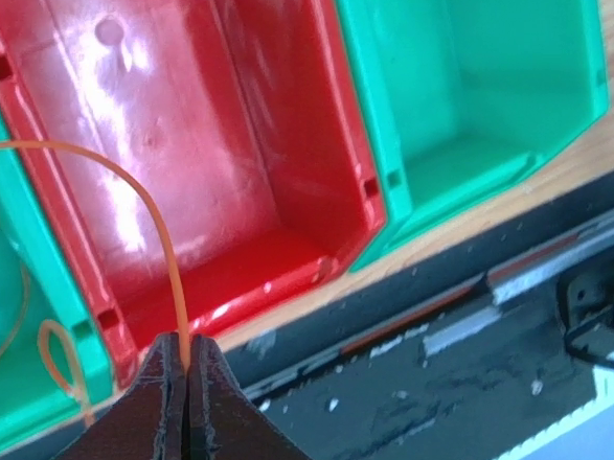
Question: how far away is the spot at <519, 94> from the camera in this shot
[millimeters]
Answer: 351 millimeters

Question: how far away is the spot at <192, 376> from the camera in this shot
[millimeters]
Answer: 112 millimeters

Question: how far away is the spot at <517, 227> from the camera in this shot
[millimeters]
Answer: 447 millimeters

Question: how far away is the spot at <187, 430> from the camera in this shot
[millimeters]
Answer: 91 millimeters

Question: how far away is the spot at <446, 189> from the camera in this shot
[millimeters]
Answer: 341 millimeters

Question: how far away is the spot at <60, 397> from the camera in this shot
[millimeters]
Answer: 260 millimeters

